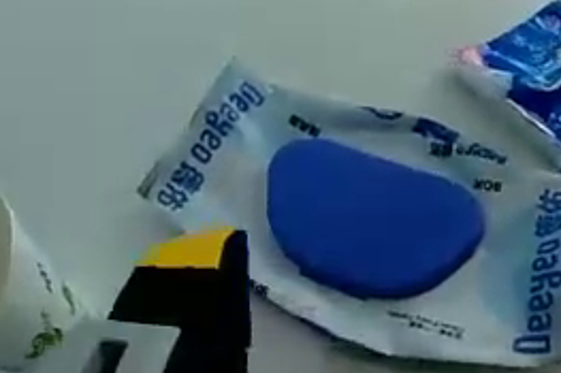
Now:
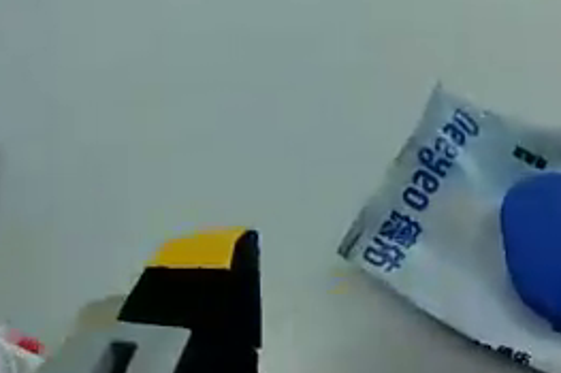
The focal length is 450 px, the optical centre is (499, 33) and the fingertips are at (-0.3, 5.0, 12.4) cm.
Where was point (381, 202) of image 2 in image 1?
[173, 155]
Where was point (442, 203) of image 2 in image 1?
[223, 159]
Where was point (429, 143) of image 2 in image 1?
[215, 108]
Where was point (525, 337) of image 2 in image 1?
[270, 274]
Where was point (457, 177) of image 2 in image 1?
[236, 138]
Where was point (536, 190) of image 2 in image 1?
[302, 153]
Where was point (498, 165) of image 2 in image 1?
[277, 131]
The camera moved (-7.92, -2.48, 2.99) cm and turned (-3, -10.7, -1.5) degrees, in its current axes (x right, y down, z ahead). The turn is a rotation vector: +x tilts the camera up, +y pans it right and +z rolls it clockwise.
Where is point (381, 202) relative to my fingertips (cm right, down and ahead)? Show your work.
Match in image 1: (173, 155)
Lens distortion: too large to triangulate
Depth by eye ~ 17.9 cm
Right of the camera ~ -5.1 cm
Down from the camera ~ 7.3 cm
From the fingertips = (right, down, depth) - fingertips = (-5.1, 7.3, 17.9) - (-0.3, 5.0, 12.4) = (-4.8, 2.3, 5.5) cm
Is that point where the fingertips would close? no
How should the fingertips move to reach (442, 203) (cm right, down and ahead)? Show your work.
Match in image 1: (223, 159)
Lens distortion: too large to triangulate
Depth by eye ~ 18.9 cm
Right of the camera ~ -2.5 cm
Down from the camera ~ 7.5 cm
From the fingertips = (right, down, depth) - fingertips = (-2.5, 7.5, 18.9) - (-0.3, 5.0, 12.4) = (-2.2, 2.5, 6.5) cm
Is that point where the fingertips would close? no
